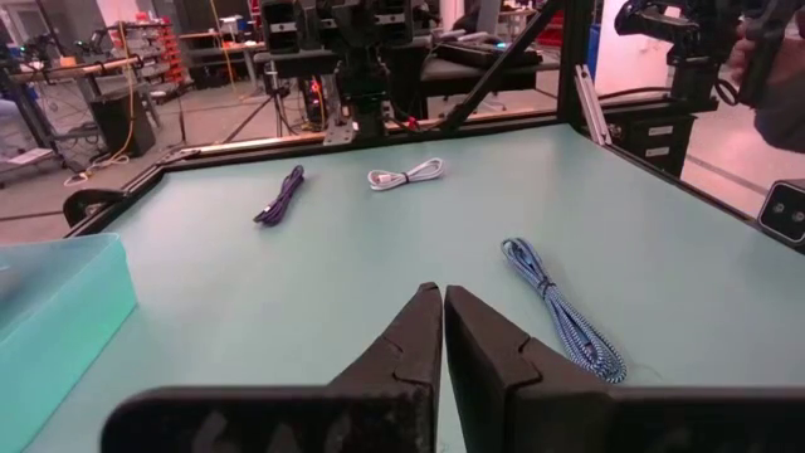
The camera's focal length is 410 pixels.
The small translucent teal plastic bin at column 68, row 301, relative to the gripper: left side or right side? left
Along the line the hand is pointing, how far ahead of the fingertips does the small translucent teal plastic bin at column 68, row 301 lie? 17.7 centimeters
